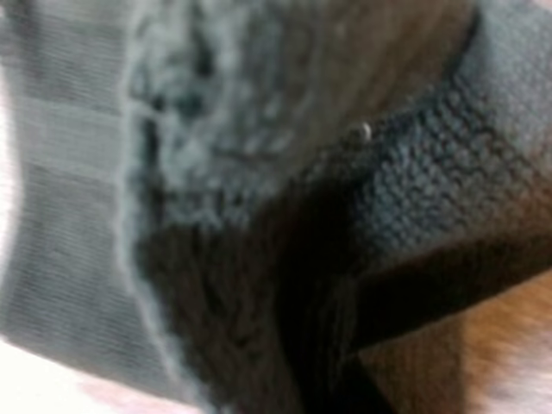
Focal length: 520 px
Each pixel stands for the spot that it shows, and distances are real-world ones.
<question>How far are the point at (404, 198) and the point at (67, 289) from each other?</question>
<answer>4.6 in</answer>
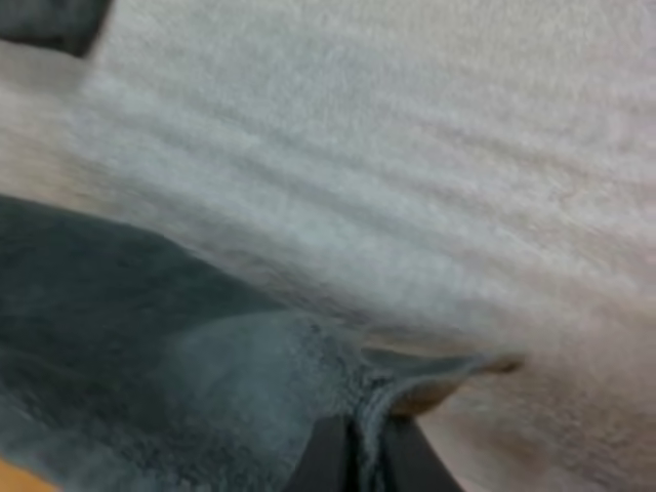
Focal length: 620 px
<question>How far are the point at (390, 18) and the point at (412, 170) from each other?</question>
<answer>4.2 in</answer>
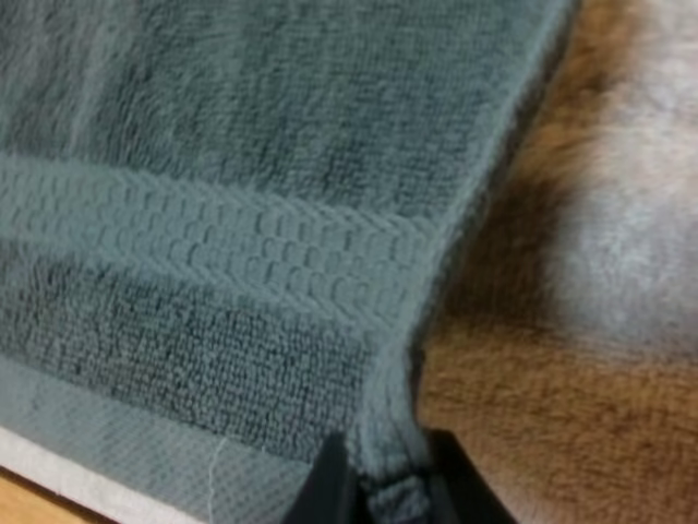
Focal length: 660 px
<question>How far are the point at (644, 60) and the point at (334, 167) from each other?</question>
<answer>2.7 in</answer>
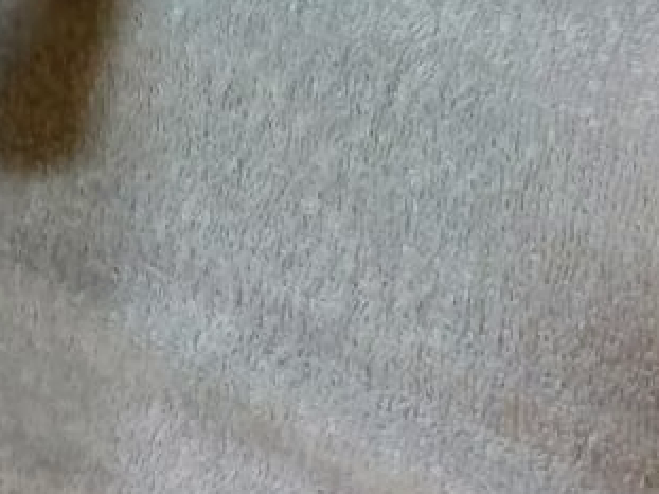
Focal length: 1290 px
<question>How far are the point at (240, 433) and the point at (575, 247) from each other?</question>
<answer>4.1 in</answer>
